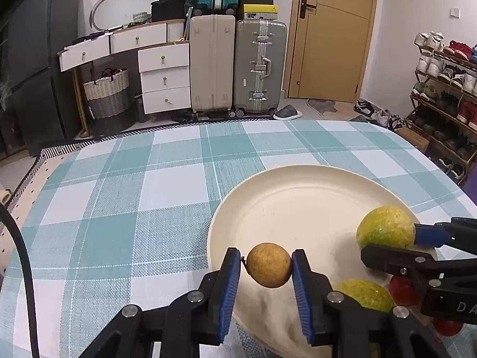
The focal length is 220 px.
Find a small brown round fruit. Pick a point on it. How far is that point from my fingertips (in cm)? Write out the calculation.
Where the fingertips would meet: at (265, 255), depth ≈ 13.1 cm
Small brown round fruit: at (268, 263), depth ≈ 11.2 cm
Ahead = object depth − fingertip depth = 11.2 − 13.1 = -1.9 cm
Right of the fingertips ≈ 0.2 cm
Down from the fingertips ≈ 0.0 cm
Straight-line distance = √(ahead² + right² + down²) = √((-1.9)² + 0.2² + 0.0²) = 1.9 cm
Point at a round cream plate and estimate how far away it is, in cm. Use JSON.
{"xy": [312, 208], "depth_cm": 21.6}
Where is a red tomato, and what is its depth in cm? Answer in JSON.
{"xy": [401, 287], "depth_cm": 13.1}
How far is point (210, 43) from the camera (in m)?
1.13
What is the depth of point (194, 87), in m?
1.31
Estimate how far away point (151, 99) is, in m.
1.26
